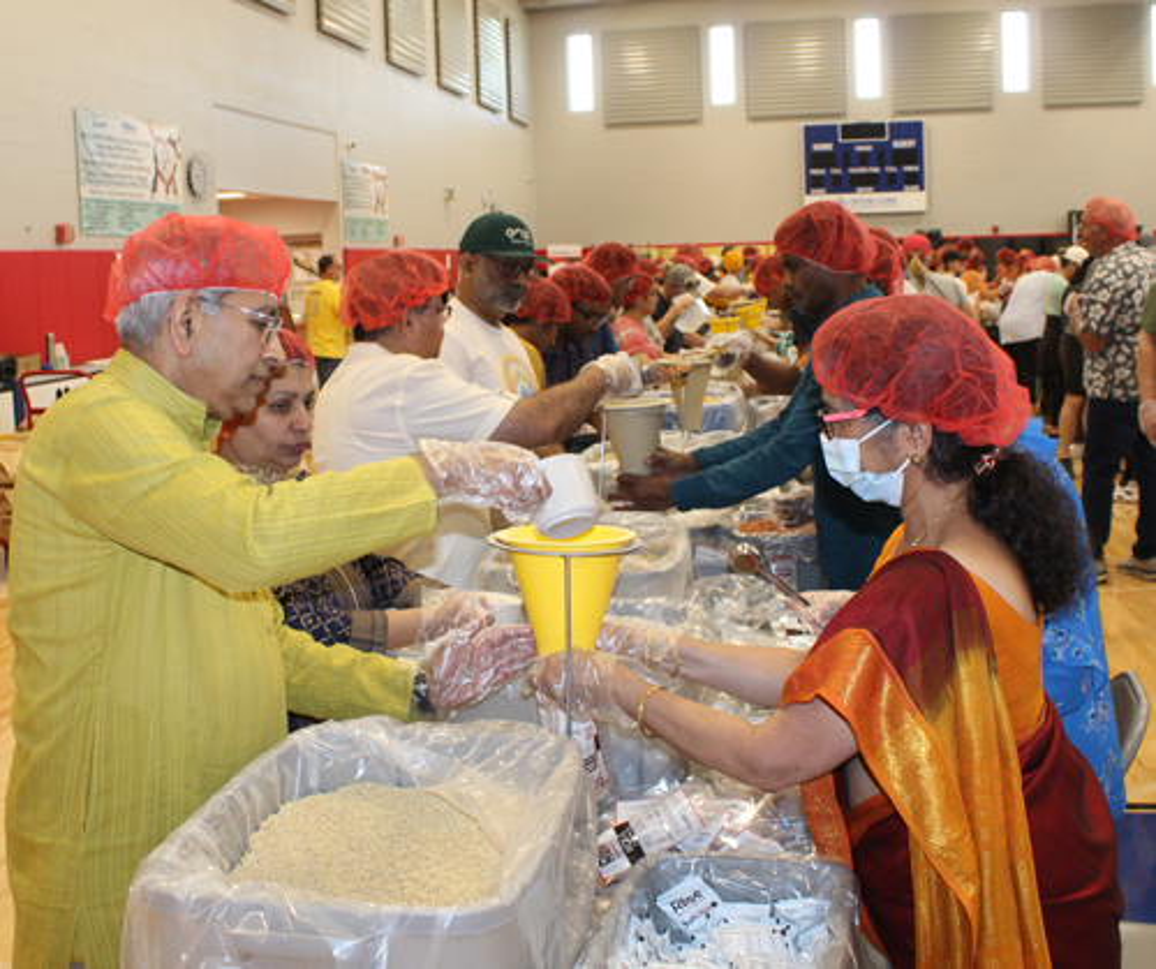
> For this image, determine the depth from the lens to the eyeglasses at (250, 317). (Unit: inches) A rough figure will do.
91in
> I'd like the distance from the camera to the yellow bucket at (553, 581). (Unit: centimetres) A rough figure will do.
239cm
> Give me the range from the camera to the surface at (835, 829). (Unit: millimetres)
2443mm
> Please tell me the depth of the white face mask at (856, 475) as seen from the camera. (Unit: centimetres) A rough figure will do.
255cm
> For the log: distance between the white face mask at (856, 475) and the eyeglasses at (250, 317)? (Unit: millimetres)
994mm
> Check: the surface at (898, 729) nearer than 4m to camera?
yes
